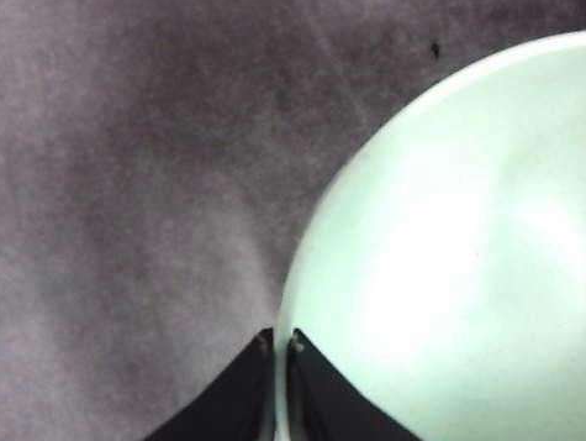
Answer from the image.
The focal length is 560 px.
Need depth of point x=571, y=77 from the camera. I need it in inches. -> 5.1 inches
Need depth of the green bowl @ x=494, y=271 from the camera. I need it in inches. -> 6.8 inches
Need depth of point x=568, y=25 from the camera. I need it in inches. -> 7.4 inches
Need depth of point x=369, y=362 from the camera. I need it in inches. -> 6.1 inches
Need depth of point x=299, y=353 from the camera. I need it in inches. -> 4.5 inches
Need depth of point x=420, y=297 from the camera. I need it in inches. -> 6.6 inches
